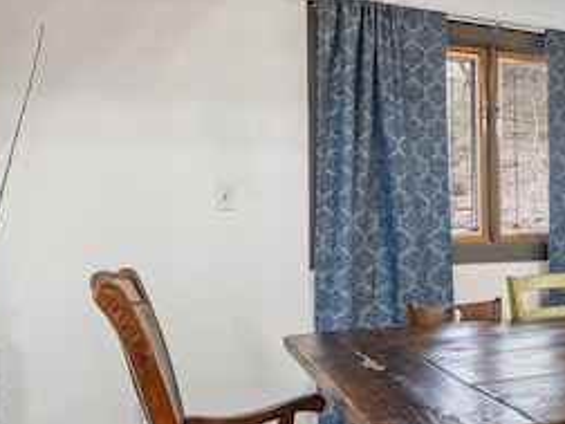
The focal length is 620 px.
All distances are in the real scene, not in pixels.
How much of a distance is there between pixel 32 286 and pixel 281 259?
99 centimetres

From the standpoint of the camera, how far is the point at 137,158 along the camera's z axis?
2.89m

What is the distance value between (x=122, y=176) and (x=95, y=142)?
0.17 metres

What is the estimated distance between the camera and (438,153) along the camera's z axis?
10.1 ft

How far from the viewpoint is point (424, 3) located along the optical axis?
10.5 ft

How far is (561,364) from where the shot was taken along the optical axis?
1.58 m

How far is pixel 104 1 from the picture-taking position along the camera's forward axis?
9.48 ft

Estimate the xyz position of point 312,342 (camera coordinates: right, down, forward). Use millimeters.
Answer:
(117, 433, 2095)

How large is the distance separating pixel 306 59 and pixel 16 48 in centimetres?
116

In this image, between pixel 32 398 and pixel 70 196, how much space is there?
81cm

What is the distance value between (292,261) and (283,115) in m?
0.69

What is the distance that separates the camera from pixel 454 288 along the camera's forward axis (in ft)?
10.3

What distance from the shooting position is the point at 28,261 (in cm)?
280

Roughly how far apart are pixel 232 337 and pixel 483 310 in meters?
1.15

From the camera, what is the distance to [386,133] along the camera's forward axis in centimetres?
302

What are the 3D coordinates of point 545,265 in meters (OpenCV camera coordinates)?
(1.50, 0.31, 3.30)

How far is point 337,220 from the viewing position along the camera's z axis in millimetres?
2944

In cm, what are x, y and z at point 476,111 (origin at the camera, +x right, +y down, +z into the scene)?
(110, -57, 336)
